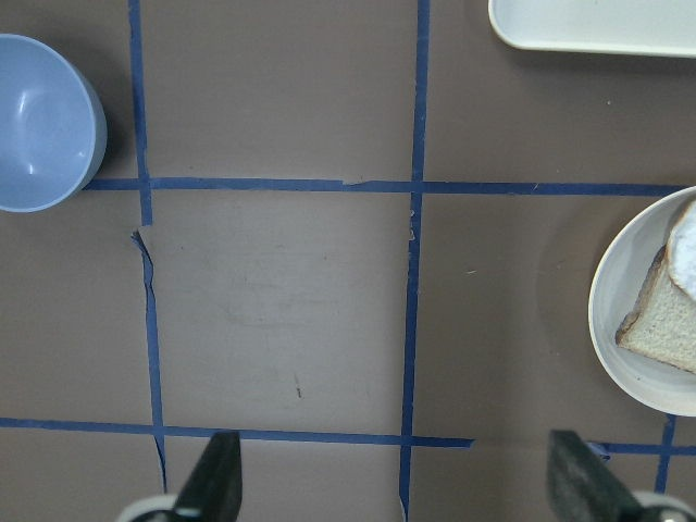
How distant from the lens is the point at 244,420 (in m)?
0.485

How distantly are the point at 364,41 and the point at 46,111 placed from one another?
27.9 centimetres

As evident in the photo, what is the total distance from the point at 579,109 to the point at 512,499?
0.364m

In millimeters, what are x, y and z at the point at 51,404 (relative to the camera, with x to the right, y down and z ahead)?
(-293, 138, 492)

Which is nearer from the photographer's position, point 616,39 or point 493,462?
point 616,39

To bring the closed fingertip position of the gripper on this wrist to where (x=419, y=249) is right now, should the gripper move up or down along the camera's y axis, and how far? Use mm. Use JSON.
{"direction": "up", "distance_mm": 69}

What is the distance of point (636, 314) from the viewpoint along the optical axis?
433mm

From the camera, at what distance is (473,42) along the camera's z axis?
41.2 cm

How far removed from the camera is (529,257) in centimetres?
44.2

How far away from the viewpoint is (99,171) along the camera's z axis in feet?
1.465

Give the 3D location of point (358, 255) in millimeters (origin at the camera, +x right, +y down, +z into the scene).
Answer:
(7, -7, 449)

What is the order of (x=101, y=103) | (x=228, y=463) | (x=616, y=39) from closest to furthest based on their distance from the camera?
(x=228, y=463) → (x=616, y=39) → (x=101, y=103)

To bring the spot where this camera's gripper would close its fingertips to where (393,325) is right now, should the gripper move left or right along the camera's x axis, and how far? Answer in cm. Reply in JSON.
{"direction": "right", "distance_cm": 2.6}

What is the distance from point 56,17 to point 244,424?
0.397 metres

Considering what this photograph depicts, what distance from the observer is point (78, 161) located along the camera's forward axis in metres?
0.436

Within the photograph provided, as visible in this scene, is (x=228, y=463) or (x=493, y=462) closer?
(x=228, y=463)

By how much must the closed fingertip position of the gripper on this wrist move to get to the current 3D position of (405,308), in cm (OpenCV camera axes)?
(3.7, -1.6, 29.6)

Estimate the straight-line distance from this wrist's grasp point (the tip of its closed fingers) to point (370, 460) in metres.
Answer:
0.352

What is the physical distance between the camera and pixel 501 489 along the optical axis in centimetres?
48.5

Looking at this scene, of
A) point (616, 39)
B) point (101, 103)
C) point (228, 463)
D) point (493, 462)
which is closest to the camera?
point (228, 463)

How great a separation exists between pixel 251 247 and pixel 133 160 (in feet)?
0.420

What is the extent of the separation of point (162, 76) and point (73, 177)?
0.116 m

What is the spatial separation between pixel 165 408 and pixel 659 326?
454mm

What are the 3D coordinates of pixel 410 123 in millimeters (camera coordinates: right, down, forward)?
(50, -118, 426)

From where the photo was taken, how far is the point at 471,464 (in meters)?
0.482

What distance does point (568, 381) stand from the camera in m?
0.461
